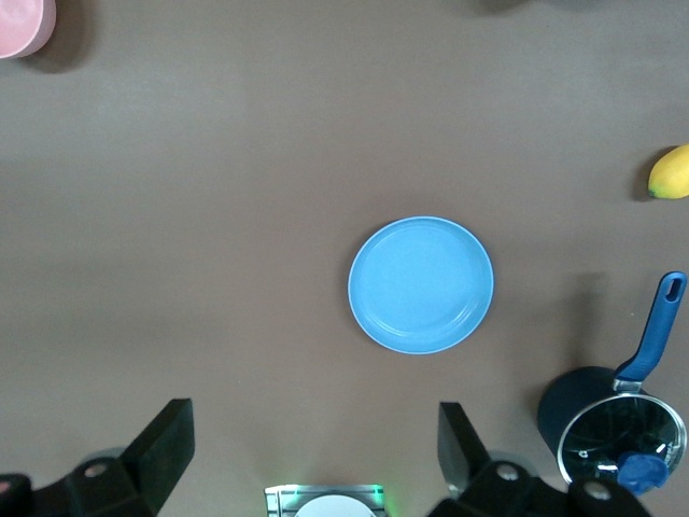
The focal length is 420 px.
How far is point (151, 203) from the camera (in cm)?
56.7
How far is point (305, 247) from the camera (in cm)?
58.1
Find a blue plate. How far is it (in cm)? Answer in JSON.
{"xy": [422, 274], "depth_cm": 58.3}
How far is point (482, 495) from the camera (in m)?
0.095
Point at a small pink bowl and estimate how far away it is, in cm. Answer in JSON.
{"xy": [27, 21], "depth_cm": 50.8}
